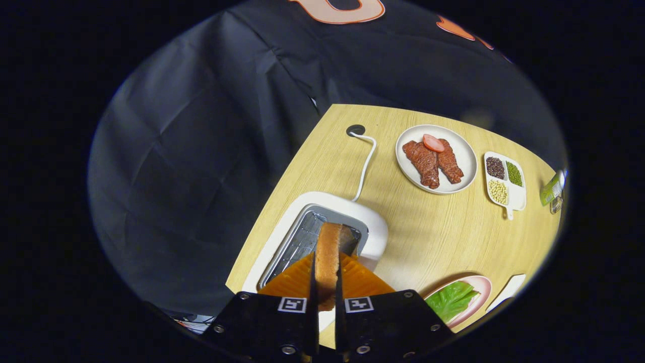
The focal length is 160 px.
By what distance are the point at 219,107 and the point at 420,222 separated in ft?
2.631

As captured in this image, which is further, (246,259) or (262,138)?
(262,138)

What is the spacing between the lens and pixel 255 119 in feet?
2.205

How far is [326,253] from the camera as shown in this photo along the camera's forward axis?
112 millimetres

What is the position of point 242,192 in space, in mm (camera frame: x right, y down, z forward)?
(-399, 26, 705)

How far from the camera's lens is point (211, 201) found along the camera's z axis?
575 millimetres

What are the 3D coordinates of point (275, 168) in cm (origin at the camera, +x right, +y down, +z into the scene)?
(-27.7, -12.0, 85.9)

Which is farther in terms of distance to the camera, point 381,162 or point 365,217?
point 381,162

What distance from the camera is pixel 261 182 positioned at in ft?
2.601

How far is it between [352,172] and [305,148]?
0.191m

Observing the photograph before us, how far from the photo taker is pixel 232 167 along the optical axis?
63.5cm

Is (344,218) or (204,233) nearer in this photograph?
(344,218)

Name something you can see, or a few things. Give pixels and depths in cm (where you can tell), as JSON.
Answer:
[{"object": "bread", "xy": [328, 259], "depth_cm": 10.8}, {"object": "round plate", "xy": [463, 161], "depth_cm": 29.3}, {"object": "small divided dish", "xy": [519, 199]}, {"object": "white tray", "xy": [509, 290]}, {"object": "green packet", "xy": [552, 187]}, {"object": "greens", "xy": [451, 298]}]

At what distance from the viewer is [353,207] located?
16.9 cm

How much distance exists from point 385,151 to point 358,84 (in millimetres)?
452

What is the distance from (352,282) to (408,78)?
66.7 cm

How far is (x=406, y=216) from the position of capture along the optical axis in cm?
30.4

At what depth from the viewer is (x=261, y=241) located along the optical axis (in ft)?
1.272
